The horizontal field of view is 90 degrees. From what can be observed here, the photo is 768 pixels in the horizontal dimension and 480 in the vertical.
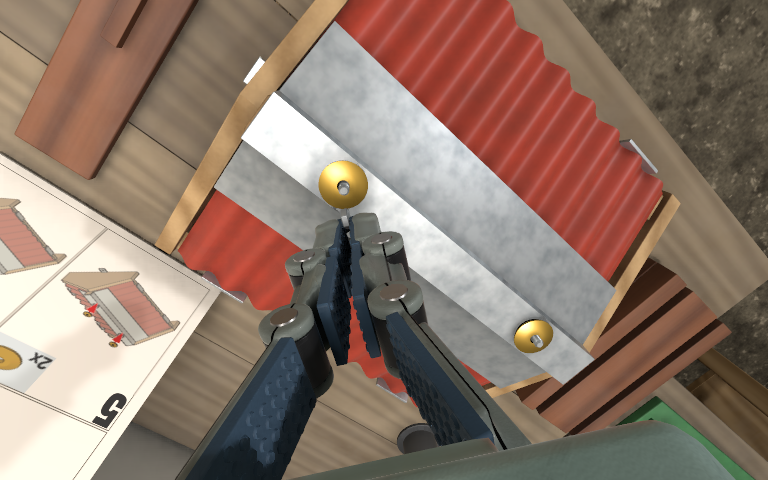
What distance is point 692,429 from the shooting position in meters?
0.495

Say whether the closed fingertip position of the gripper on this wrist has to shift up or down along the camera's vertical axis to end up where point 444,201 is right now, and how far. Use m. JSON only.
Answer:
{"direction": "up", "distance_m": 0.033}

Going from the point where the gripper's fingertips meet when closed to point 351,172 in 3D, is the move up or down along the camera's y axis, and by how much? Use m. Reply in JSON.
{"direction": "up", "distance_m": 0.045}

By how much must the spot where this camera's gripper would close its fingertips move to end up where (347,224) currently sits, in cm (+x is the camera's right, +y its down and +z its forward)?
(-0.2, -1.4, 0.7)

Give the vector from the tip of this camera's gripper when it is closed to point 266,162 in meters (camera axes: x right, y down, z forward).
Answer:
(-0.057, -0.055, 0.065)

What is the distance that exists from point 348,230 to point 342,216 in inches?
0.59

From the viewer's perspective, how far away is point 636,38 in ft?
3.430

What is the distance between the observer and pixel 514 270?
27.8 cm

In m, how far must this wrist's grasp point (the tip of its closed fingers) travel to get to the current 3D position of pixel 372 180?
0.068

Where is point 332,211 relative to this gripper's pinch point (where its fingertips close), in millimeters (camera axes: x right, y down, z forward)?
(-19, -26, 80)

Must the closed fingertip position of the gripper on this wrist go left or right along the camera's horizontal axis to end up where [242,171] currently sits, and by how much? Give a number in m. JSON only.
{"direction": "left", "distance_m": 0.075}

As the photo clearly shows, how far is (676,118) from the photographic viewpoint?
1139 millimetres

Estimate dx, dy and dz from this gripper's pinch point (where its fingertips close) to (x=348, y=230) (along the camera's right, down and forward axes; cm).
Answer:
(-0.3, -1.2, 1.9)

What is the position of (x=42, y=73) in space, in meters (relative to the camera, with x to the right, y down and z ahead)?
(-0.263, -0.128, 0.296)

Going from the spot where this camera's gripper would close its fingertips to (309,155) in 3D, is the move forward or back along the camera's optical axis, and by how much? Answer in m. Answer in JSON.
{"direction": "forward", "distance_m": 0.045}

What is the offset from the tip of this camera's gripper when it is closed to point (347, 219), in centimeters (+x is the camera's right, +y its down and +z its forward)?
(-0.2, -1.7, 0.6)

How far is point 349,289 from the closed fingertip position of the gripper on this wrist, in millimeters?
16

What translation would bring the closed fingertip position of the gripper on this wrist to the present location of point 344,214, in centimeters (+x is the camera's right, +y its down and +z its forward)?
(-0.4, -1.9, 0.6)
